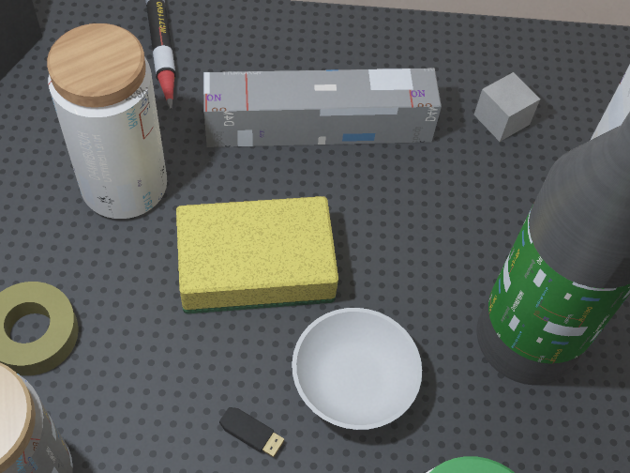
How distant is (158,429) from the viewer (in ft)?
2.039

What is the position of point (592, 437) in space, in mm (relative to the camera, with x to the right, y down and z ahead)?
(192, 140, 636)

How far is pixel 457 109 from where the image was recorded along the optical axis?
0.777 metres

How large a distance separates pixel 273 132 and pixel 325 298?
149 mm

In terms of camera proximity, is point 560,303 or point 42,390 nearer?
point 560,303

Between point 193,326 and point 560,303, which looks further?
point 193,326

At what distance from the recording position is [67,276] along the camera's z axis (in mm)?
677

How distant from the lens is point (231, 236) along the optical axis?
66.1cm

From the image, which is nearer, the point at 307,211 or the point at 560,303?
the point at 560,303

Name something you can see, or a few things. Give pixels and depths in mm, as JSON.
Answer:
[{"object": "bowl", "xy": [356, 368], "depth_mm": 648}, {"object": "block", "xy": [506, 106], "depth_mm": 739}, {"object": "bottle", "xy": [597, 225], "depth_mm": 486}, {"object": "sponge", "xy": [256, 254], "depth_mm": 654}]

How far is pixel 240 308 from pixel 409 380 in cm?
13.4

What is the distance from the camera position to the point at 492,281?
0.695 m

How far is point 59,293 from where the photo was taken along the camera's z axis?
0.648 m

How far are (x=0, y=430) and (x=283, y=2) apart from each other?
0.486 meters

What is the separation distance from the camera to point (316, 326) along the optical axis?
64.0 centimetres

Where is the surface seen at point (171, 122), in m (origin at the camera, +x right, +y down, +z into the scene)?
(-0.120, -0.095, 0.754)

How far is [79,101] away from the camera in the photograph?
0.582 meters

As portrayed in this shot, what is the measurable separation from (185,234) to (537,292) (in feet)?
0.835
